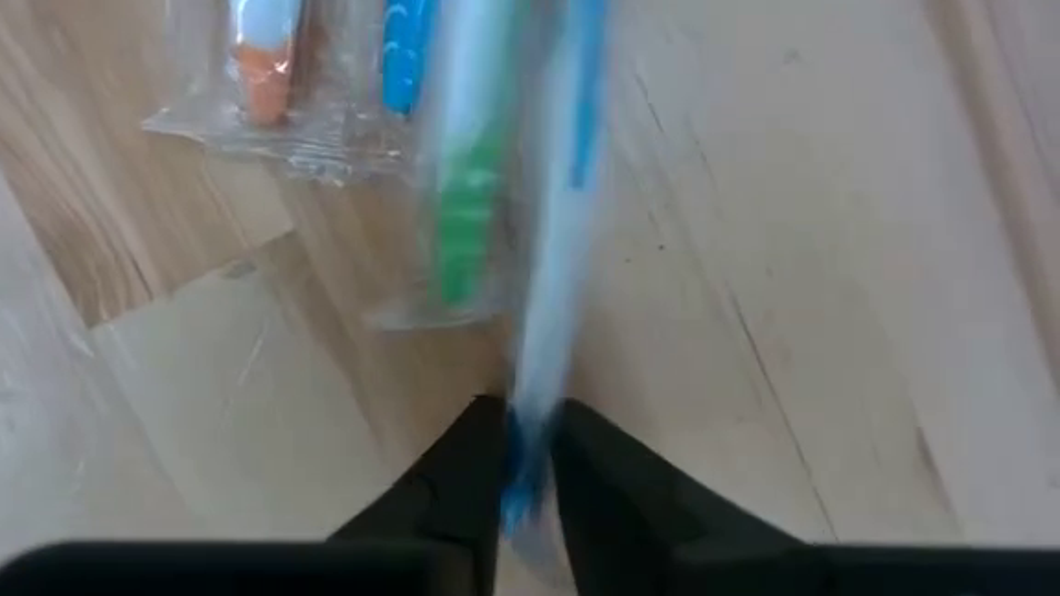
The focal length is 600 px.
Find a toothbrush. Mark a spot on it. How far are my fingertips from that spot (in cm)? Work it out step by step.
Where the fingertips would meet: at (530, 419), depth ≈ 10.9 cm
Toothbrush: at (264, 67), depth ≈ 9.7 cm
Forward = object depth − fingertip depth = 9.7 − 10.9 = -1.2 cm
Right of the fingertips ≈ -4.4 cm
Down from the fingertips ≈ -5.9 cm
Straight-line distance = √(forward² + right² + down²) = √((-1.2)² + (-4.4)² + (-5.9)²) = 7.5 cm
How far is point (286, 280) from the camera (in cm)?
10.6
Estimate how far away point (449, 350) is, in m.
0.108
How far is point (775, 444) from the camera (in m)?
0.109
